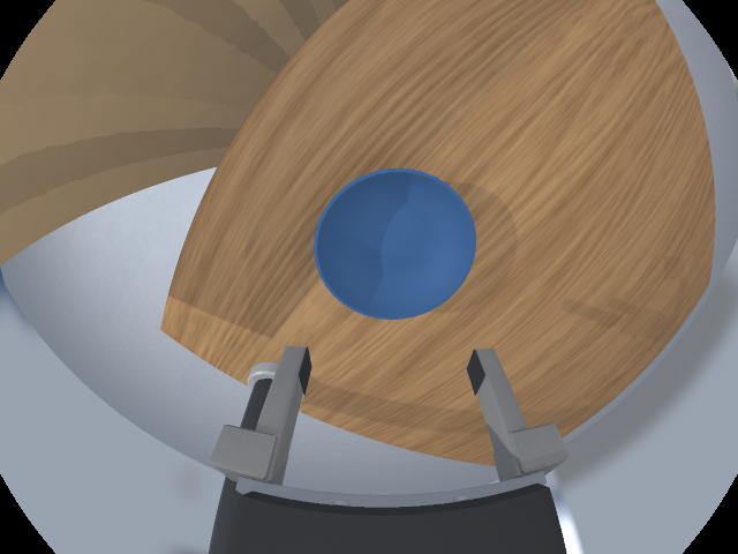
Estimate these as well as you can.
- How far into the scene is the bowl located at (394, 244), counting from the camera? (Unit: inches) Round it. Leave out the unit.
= 10
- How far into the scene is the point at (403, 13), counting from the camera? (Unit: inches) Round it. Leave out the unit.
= 6
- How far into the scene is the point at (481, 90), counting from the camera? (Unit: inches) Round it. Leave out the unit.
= 7
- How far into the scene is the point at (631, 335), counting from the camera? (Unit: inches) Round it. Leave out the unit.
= 14
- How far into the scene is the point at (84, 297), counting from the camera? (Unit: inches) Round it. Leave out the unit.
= 47
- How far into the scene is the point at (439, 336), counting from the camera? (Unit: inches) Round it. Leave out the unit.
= 13
